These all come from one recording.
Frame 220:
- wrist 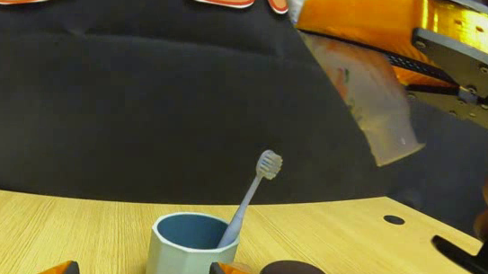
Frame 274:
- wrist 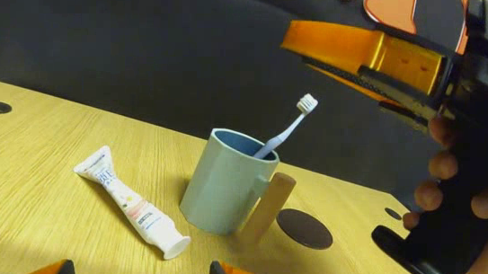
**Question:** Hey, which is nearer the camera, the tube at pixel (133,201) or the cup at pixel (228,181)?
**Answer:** the tube

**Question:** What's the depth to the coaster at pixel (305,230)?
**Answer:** approximately 15.2 inches

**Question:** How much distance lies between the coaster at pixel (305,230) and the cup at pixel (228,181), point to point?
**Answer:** approximately 7.4 inches

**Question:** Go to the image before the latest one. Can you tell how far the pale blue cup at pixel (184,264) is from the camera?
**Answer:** approximately 7.7 inches

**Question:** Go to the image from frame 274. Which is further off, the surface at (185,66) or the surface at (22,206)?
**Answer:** the surface at (185,66)

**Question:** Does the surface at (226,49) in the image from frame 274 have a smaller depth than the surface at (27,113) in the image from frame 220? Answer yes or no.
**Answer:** no

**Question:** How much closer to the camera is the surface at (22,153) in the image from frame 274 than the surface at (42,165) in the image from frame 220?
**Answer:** 5.8 inches

